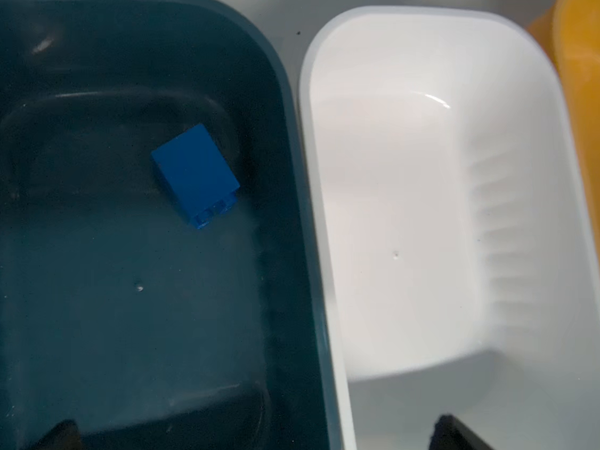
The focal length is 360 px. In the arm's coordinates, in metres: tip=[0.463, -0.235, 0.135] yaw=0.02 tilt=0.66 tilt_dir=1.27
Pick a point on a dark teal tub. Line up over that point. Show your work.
Dark teal tub: at (60, 304)
Going straight down, the gripper lands at: (202, 352)
Offset right in the picture ≈ -0.076 m
Offset up in the picture ≈ 0.028 m
Picture right, in the arm's axes = (cos(yaw), sin(yaw)) = (cos(0.02), sin(0.02)) = (1.000, 0.020)
Picture up, in the arm's axes = (-sin(yaw), cos(yaw)) = (-0.020, 1.000)
Move = offset right × picture right + offset up × picture up = -0.076 × (1.000, 0.020) + 0.028 × (-0.020, 1.000) = (-0.077, 0.026) m
Target = tip + move = (0.463, -0.235) + (-0.077, 0.026) = (0.386, -0.209) m
Distance to move = √((-0.077)² + 0.026²) = 0.081 m
Already lined up (within 0.02 m)? 0.081 ≥ 0.02, so no
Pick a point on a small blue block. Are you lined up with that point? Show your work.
Small blue block: at (191, 164)
Going straight down, the gripper lands at: (202, 352)
Offset right in the picture ≈ -0.011 m
Offset up in the picture ≈ 0.093 m
Picture right, in the arm's axes = (cos(yaw), sin(yaw)) = (cos(0.02), sin(0.02)) = (1.000, 0.020)
Picture up, in the arm's axes = (-sin(yaw), cos(yaw)) = (-0.020, 1.000)
Move = offset right × picture right + offset up × picture up = -0.011 × (1.000, 0.020) + 0.093 × (-0.020, 1.000) = (-0.013, 0.093) m
Target = tip + move = (0.463, -0.235) + (-0.013, 0.093) = (0.450, -0.142) m
Distance to move = √((-0.013)² + 0.093²) = 0.094 m
Lined up (within 0.02 m)? 0.094 ≥ 0.02, so no
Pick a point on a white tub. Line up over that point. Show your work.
White tub: at (465, 299)
Going straight down, the gripper lands at: (202, 352)
Offset right in the picture ≈ 0.180 m
Offset up in the picture ≈ 0.024 m
Picture right, in the arm's axes = (cos(yaw), sin(yaw)) = (cos(0.02), sin(0.02)) = (1.000, 0.020)
Picture up, in the arm's axes = (-sin(yaw), cos(yaw)) = (-0.020, 1.000)
Move = offset right × picture right + offset up × picture up = 0.180 × (1.000, 0.020) + 0.024 × (-0.020, 1.000) = (0.180, 0.028) m
Target = tip + move = (0.463, -0.235) + (0.180, 0.028) = (0.643, -0.207) m
Distance to move = √(0.180² + 0.028²) = 0.182 m
Already lined up (within 0.02 m)? 0.182 ≥ 0.02, so no
